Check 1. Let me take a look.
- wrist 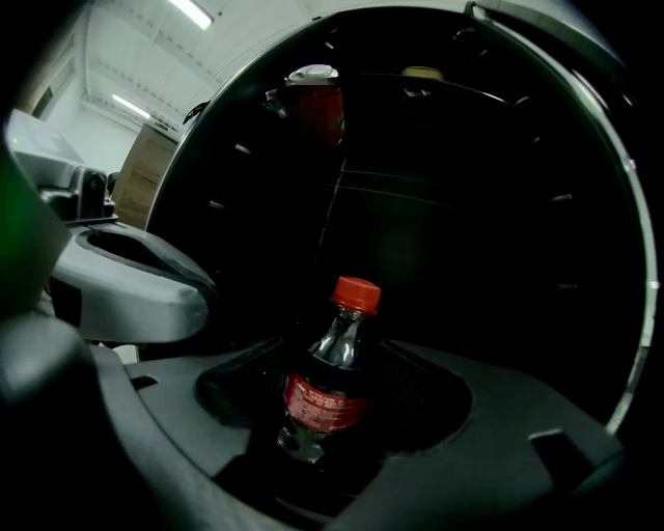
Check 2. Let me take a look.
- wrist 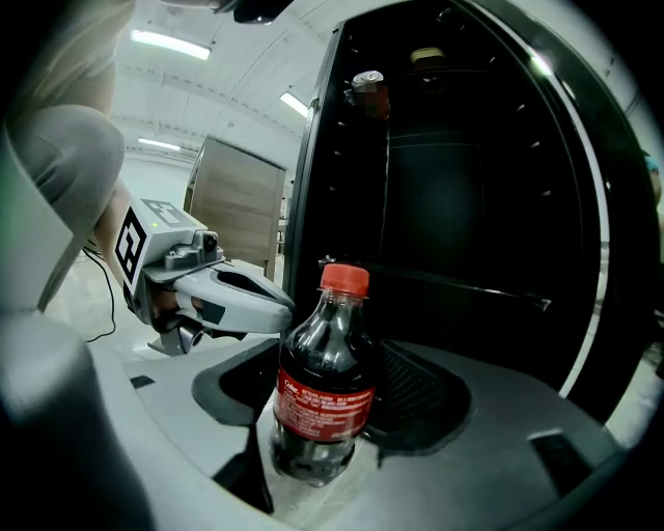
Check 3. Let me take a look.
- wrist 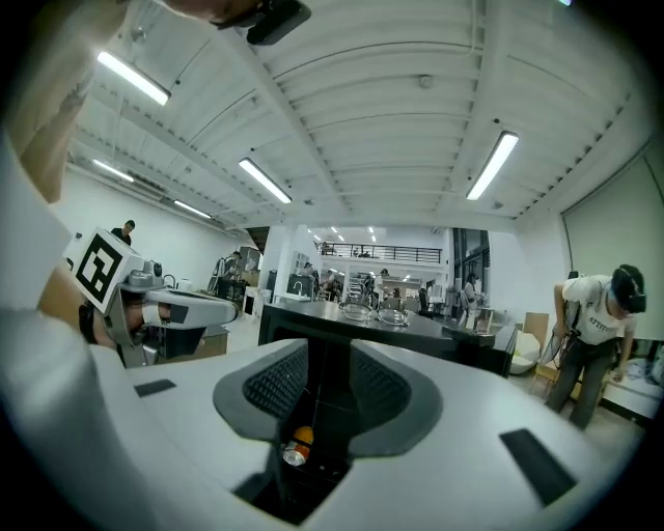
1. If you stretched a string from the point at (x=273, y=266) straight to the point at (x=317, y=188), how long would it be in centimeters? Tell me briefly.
253.4 cm or so.
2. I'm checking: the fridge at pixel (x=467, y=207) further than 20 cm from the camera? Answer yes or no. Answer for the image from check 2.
yes
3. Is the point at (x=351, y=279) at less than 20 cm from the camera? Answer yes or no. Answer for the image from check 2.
yes
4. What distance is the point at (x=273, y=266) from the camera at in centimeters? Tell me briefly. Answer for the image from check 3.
Depth: 431.6 cm.
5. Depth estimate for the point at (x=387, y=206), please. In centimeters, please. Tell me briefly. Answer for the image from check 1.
I'd estimate 33.5 cm.
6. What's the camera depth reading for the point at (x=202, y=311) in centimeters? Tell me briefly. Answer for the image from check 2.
Somewhere near 11.3 cm.
